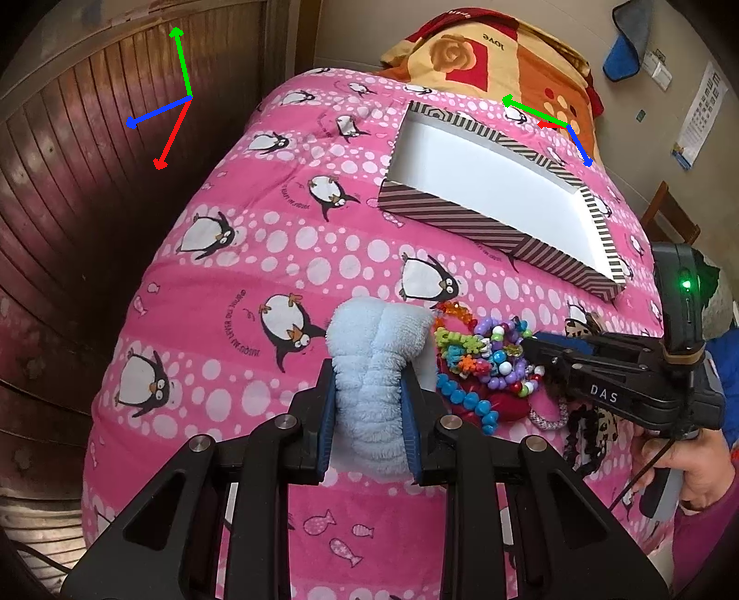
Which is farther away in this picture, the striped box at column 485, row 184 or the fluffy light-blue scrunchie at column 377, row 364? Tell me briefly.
I think the striped box.
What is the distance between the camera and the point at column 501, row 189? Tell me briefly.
I'd estimate 32.2cm.
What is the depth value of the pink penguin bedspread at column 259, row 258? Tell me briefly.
It's 21.2cm away.
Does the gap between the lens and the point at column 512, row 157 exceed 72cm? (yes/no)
no
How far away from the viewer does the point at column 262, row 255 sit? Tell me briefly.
The camera is 21.3cm from the point at column 262, row 255.
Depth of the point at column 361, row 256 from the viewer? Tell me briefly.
About 23.2cm from the camera.
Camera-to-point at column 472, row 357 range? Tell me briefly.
Maybe 18.1cm.
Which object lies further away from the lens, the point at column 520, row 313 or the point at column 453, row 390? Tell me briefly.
the point at column 520, row 313
